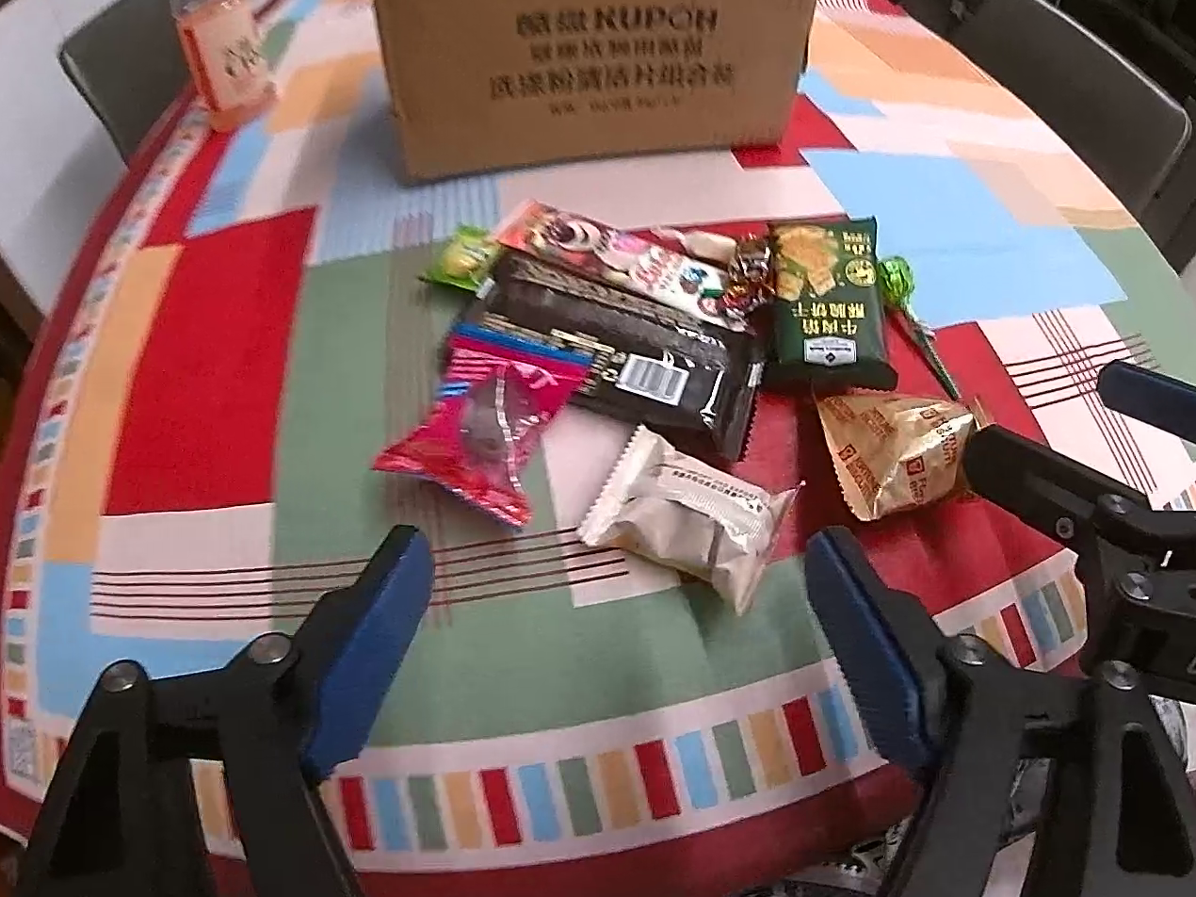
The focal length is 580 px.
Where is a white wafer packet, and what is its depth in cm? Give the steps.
Location: (686, 521)
Opposite edges: (604, 486), (770, 553)
Size in the image = sqrt((770 - 604)**2 + (553 - 486)**2) = 179 px
Real size ~ 5.9 cm
Depth = focal length * real size / size in the image = 580 * 5.9 / 179 = 19.1 cm
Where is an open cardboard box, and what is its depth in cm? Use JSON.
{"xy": [596, 32], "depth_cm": 25.1}
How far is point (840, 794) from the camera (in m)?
0.143
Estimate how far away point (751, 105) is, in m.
0.309
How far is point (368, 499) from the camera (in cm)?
19.9
